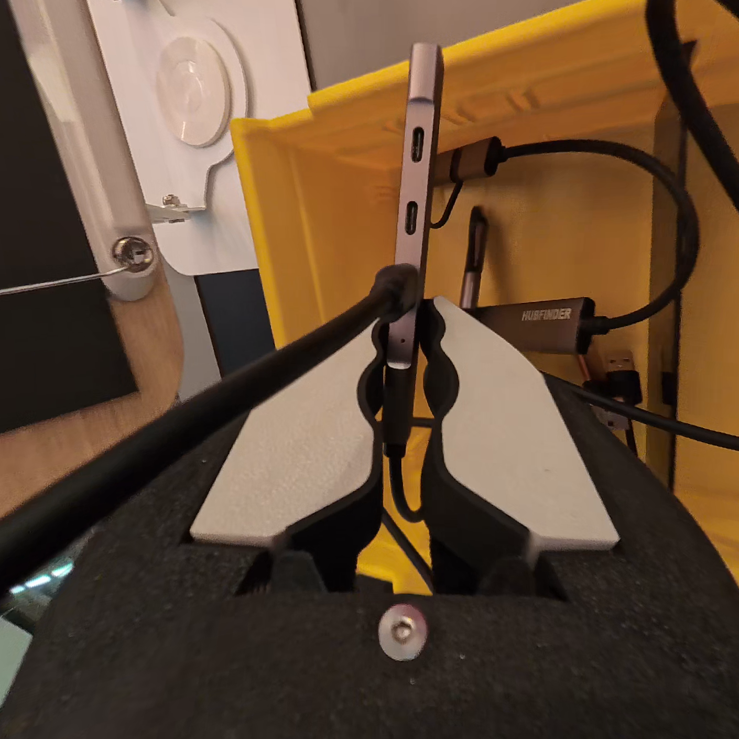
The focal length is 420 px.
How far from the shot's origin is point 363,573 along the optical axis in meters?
0.22

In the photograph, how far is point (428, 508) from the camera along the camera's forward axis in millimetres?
80

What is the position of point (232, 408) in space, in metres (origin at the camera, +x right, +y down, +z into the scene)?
(-0.017, 0.005, 0.058)

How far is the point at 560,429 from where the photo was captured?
0.263ft

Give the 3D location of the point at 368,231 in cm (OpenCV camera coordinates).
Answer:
(0.1, -7.3, 21.6)

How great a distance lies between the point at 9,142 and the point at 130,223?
0.126ft

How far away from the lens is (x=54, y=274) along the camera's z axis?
144mm

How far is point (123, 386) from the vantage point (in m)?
0.16

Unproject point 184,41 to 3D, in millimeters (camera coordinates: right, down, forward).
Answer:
(-109, -200, 252)

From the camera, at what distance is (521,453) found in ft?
0.25

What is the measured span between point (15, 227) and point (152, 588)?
13.0 cm

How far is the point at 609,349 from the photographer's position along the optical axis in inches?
8.03

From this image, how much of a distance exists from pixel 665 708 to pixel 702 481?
217mm

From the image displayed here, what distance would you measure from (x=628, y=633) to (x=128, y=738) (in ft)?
0.18

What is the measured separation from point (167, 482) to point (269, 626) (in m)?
0.03

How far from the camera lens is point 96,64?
0.415 feet

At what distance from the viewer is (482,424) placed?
0.08 metres

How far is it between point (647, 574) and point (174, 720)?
6.0cm
